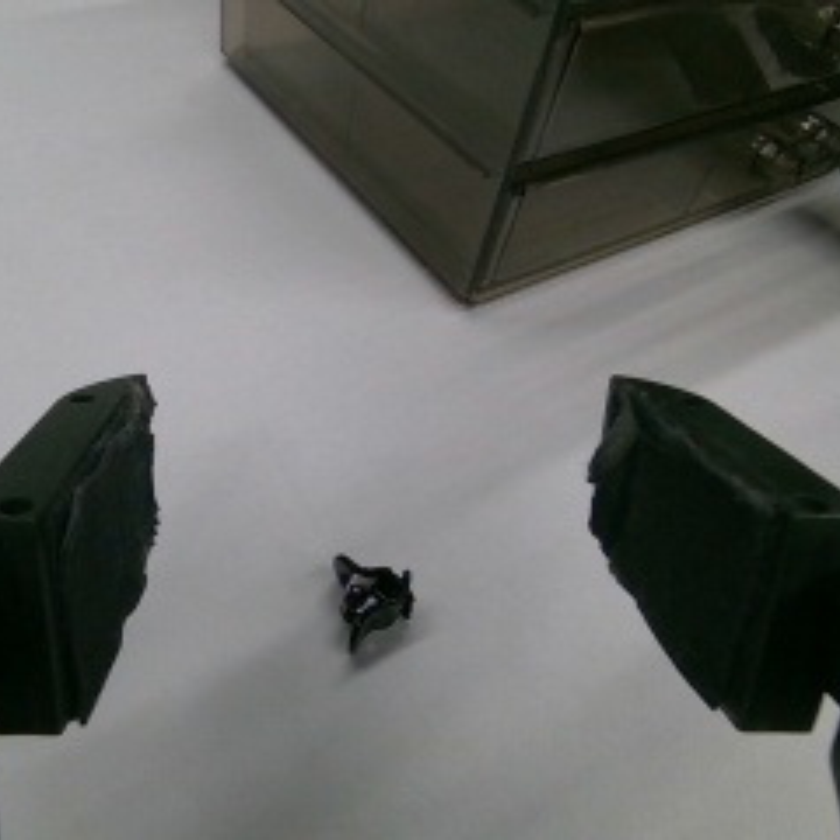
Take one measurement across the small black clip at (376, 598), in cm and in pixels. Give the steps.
True span: about 1.2 cm
Opposite edges: (343, 604), (412, 593)
Apparent span = sqrt((412 - 343)^2 + (604 - 593)^2) = 70 px
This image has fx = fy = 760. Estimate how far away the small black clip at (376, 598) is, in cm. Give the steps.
Distance from the camera = focal length * true span / apparent span = 760 * 1.2 / 70 = 13.0 cm
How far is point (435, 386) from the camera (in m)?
0.169
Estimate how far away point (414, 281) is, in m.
0.191
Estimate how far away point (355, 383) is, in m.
0.167
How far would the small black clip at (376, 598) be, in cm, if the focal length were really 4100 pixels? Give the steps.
Distance from the camera = focal length * true span / apparent span = 4100 * 1.2 / 70 = 70.3 cm
